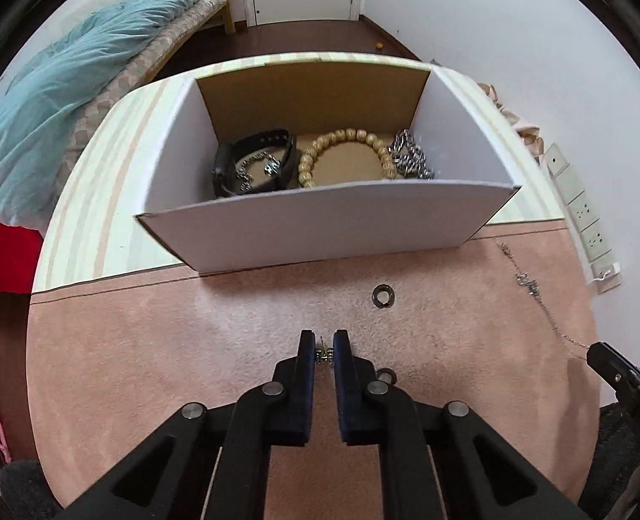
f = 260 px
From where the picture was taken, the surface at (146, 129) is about 21.5 centimeters away.
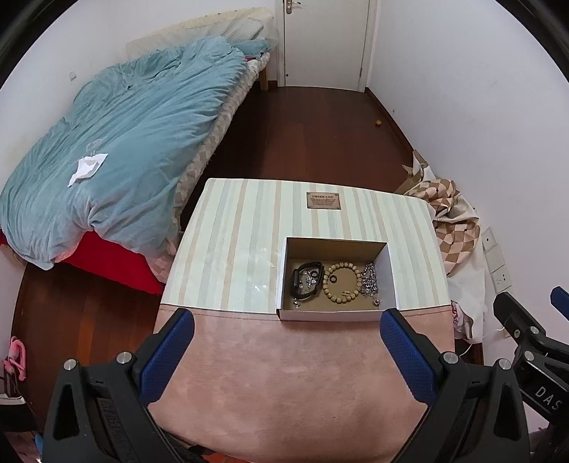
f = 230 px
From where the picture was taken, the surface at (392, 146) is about 142.2 centimeters away.
